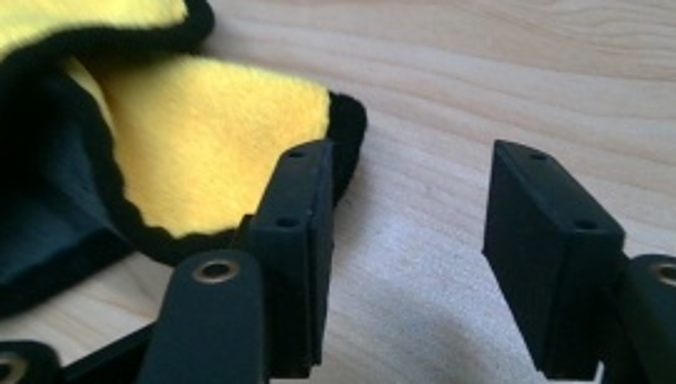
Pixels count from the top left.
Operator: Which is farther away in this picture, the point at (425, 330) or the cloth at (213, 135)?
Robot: That's the cloth at (213, 135).
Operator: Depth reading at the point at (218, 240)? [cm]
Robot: The point at (218, 240) sits about 12.8 cm away.
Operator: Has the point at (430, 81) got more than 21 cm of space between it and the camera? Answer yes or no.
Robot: no
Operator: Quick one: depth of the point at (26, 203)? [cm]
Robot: That's 15.4 cm.
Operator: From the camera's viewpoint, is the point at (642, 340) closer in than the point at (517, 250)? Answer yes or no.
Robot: yes
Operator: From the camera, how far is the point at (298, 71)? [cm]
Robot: Roughly 17.2 cm.
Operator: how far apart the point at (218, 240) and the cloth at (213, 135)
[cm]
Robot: About 3.5 cm apart.
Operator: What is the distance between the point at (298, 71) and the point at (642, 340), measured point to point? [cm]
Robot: ~13.3 cm
